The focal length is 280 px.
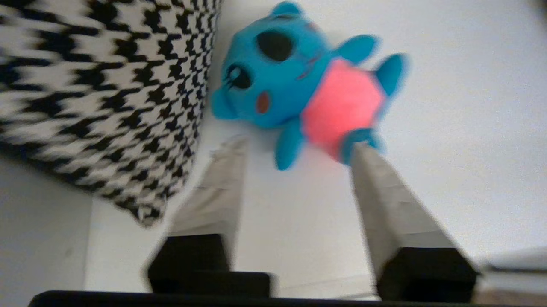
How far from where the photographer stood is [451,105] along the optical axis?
1.047ft

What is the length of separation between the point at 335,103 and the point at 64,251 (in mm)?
248

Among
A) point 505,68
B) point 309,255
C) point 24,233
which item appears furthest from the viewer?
point 505,68

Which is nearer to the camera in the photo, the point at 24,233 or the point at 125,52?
the point at 125,52

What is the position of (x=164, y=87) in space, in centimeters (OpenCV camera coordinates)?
(-7.4, -4.7, 18.8)

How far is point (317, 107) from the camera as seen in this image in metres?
0.22

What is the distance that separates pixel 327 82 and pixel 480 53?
266 mm

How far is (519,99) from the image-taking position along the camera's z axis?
32.6cm

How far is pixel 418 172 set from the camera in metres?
0.29

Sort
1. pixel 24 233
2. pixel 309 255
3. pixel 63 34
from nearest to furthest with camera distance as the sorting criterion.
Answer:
pixel 63 34 → pixel 24 233 → pixel 309 255

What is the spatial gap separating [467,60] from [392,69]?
6.89 inches

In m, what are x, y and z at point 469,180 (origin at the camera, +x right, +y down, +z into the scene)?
(0.205, 0.025, 0.287)

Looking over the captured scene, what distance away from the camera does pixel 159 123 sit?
0.20 metres

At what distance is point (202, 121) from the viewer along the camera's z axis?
29.5 cm

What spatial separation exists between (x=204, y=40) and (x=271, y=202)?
157 millimetres

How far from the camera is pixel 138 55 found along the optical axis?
15.5 centimetres

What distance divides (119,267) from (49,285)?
5.0cm

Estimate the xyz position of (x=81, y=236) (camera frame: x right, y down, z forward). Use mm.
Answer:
(-169, 70, 243)

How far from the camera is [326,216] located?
0.27 m

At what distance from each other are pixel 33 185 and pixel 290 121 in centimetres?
19.7

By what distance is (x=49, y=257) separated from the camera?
0.681ft

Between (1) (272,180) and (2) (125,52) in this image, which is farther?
(1) (272,180)

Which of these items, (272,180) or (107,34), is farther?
(272,180)
